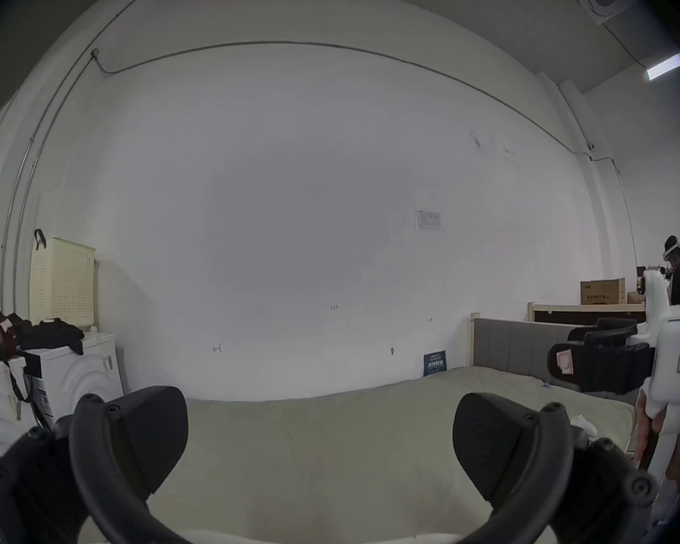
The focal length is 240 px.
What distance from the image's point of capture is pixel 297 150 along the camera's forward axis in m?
1.326

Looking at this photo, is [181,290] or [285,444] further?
[181,290]

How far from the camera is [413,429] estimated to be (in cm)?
73.7

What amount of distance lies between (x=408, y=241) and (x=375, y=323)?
0.546 meters

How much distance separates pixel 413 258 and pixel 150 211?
162.9 centimetres

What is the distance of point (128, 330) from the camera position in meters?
0.967

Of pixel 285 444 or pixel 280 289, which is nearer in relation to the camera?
pixel 285 444

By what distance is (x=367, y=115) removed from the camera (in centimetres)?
148.8

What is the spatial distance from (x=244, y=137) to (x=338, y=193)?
700 millimetres

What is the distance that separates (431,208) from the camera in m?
1.515

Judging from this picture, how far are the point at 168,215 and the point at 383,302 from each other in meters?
1.350

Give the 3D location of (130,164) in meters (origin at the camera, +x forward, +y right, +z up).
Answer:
(1.041, -1.353, 0.733)

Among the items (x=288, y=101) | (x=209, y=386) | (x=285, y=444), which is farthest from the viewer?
(x=288, y=101)

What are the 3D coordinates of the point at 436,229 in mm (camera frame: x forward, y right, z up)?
(1505, 649, 288)

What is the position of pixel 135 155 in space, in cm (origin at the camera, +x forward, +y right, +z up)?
(105.1, -133.5, 79.9)

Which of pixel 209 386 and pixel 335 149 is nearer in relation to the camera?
pixel 209 386

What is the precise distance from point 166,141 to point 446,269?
2039mm

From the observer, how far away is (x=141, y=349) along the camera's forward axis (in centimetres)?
97.7

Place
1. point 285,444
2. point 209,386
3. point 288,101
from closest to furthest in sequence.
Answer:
point 285,444, point 209,386, point 288,101

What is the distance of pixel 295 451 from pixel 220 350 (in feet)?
2.287

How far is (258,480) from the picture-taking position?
47.0 cm

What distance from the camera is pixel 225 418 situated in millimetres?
826

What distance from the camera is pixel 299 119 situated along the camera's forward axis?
1354mm
